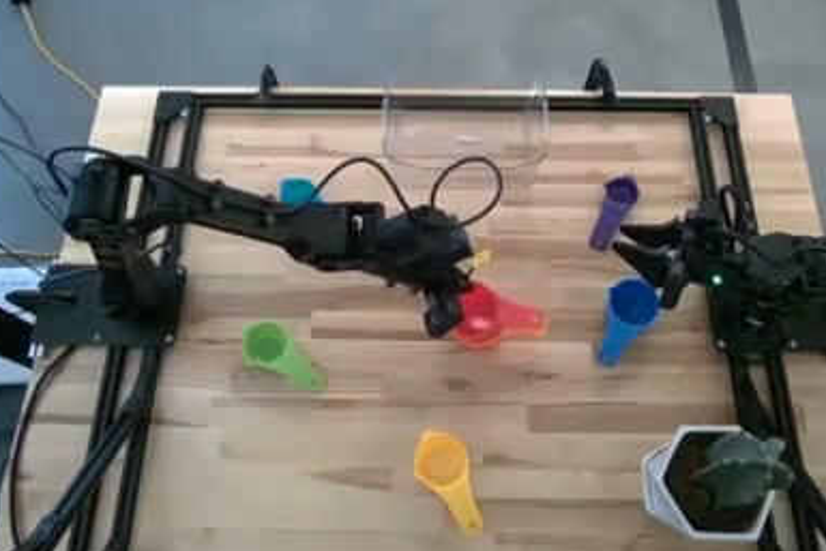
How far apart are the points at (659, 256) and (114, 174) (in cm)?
64.0
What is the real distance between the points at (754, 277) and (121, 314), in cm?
81.7
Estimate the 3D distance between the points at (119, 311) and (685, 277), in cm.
73.5
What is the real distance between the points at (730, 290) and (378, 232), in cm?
44.8
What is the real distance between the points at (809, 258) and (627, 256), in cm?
21.0
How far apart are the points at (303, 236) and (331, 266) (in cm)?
5.7
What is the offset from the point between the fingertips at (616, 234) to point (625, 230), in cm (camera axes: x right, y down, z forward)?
1.6, -0.5, 1.7
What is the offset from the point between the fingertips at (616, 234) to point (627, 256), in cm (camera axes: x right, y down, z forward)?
0.6, 2.7, -2.9
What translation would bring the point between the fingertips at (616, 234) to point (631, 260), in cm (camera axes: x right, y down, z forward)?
1.1, 3.2, -3.1
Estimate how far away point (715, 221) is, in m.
0.823
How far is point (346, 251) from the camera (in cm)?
79.0
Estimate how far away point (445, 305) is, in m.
0.866
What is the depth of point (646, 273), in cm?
88.2
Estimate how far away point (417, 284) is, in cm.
89.3
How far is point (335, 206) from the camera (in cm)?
80.5
